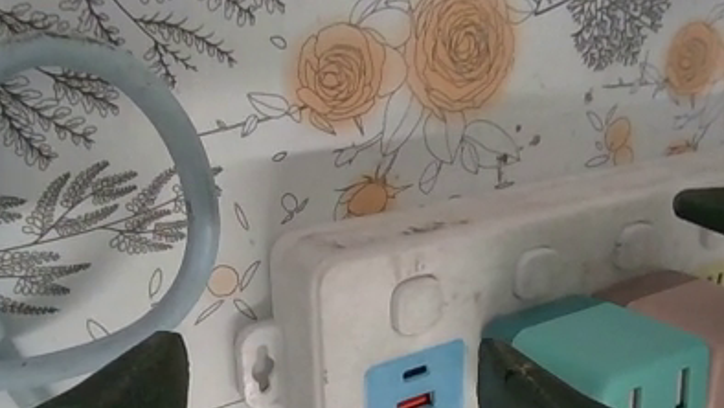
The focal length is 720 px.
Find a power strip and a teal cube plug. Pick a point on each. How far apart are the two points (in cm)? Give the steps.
Power strip: at (386, 298), depth ≈ 18.9 cm
Teal cube plug: at (634, 362), depth ≈ 17.7 cm
Offset in the image plane ≈ 6.2 cm
Depth offset = 18.9 - 17.7 = 1.2 cm
Distance = sqrt(offset in the image plane^2 + depth offset^2) = sqrt(6.2^2 + 1.2^2) = 6.3 cm
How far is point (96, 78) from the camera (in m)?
0.169
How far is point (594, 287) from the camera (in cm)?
22.5
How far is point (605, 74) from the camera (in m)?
0.244
